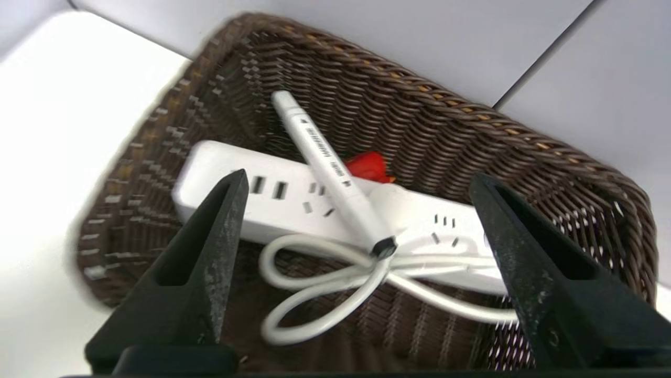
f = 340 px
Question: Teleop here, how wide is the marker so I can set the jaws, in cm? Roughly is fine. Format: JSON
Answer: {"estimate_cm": 2}

